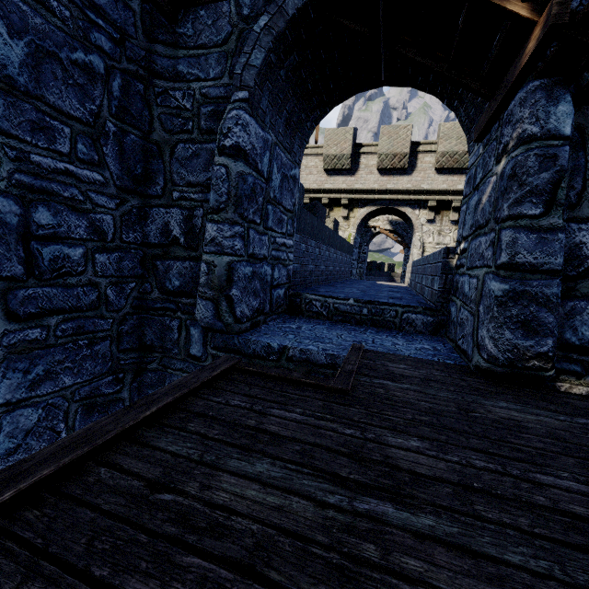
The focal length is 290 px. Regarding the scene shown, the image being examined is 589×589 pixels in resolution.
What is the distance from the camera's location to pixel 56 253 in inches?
125

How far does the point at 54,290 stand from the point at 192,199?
1905mm

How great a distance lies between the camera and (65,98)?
3.08 meters

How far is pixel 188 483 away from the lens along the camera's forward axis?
129 cm

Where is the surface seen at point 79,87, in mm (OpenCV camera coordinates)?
(-2332, -2242, 3195)

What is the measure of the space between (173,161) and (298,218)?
256 cm

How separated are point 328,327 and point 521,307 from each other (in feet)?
8.92

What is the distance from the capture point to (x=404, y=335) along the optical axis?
4777mm

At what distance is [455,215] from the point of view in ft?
43.9

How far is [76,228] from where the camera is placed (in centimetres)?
334

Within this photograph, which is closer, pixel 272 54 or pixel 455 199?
pixel 272 54

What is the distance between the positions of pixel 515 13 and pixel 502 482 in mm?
3172

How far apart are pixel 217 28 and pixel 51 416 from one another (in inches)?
198

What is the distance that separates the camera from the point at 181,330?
417 cm

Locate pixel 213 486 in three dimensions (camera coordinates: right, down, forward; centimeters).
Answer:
(-35, 84, 129)

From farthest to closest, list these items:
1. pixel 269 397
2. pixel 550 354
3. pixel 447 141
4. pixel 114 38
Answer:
pixel 447 141
pixel 114 38
pixel 550 354
pixel 269 397

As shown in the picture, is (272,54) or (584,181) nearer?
(584,181)

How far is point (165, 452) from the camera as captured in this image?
4.91 feet

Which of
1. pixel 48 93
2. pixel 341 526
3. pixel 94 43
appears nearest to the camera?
pixel 341 526

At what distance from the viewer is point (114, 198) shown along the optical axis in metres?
3.74

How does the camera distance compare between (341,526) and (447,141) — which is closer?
(341,526)

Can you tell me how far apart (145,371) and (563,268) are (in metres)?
5.15

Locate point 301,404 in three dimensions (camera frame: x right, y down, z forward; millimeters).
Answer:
(50, 790, 2115)
